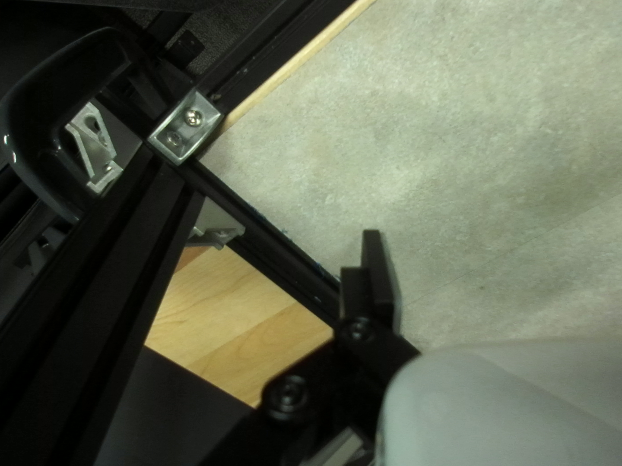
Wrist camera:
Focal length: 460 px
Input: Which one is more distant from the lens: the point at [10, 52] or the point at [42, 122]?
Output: the point at [10, 52]
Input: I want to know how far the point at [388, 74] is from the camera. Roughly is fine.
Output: 219mm
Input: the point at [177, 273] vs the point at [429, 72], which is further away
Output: the point at [177, 273]
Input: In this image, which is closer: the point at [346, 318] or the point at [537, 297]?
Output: the point at [346, 318]
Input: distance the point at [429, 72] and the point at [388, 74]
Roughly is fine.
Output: 20mm
